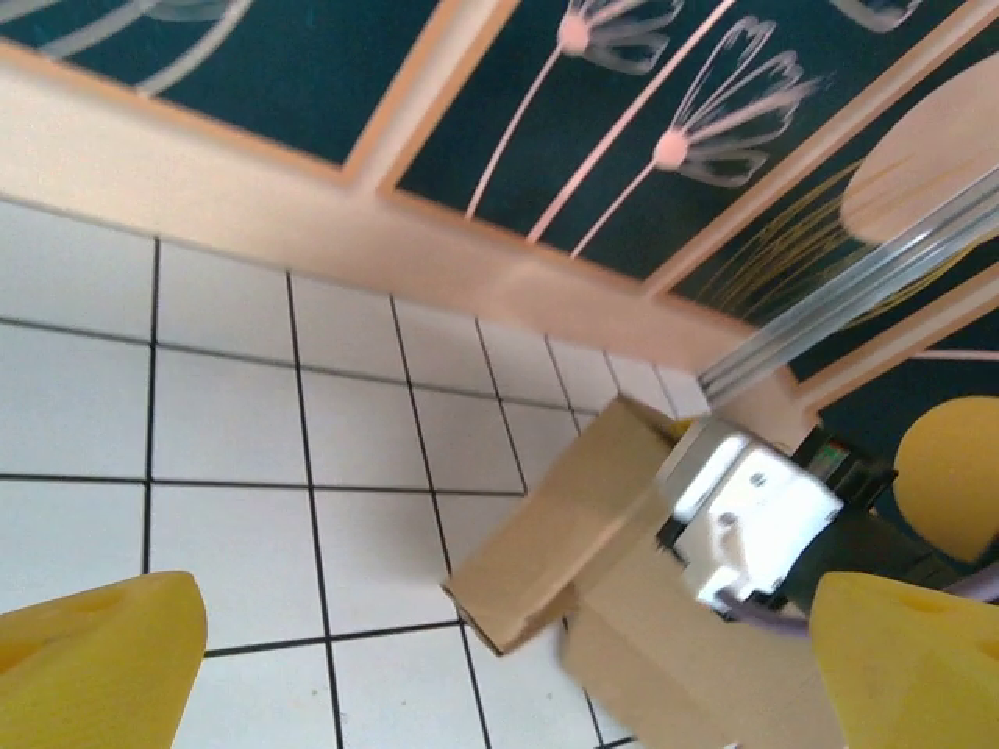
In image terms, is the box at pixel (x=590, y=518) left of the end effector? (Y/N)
N
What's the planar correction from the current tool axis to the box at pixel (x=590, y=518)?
right: 4.6 cm; down: 13.3 cm
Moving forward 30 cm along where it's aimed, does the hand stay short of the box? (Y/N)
N
